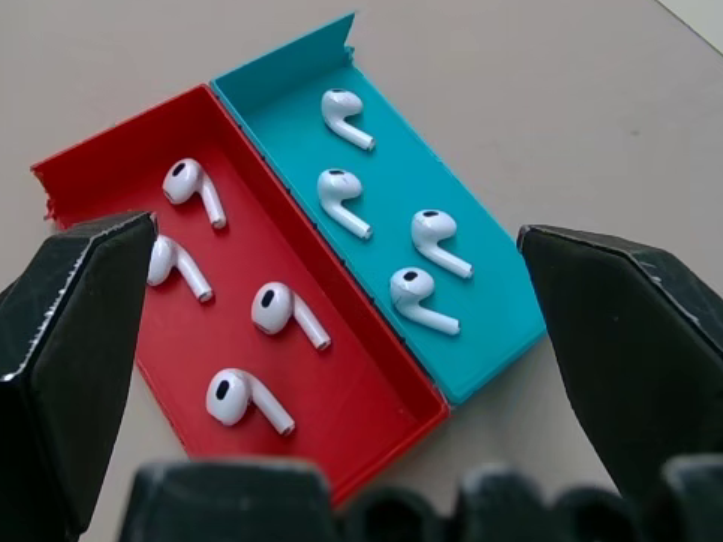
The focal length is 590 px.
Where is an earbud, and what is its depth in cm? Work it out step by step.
Location: (232, 390)
Edge pixels: (206, 393), (280, 405)
Span in the image = sqrt((280 - 206)^2 + (405 - 393)^2) = 75 px
Actual span ≈ 2.5 cm
Distance = focal length * actual span / span in the image = 590 * 2.5 / 75 = 19.7 cm
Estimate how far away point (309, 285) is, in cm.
22.4
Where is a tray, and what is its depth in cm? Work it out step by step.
Location: (361, 402)
Edge pixels: (141, 368), (317, 235)
Span in the image = sqrt((317 - 141)^2 + (368 - 235)^2) = 221 px
Actual span ≈ 7.8 cm
Distance = focal length * actual span / span in the image = 590 * 7.8 / 221 = 20.8 cm
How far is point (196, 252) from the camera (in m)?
0.228
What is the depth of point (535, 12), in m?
0.300
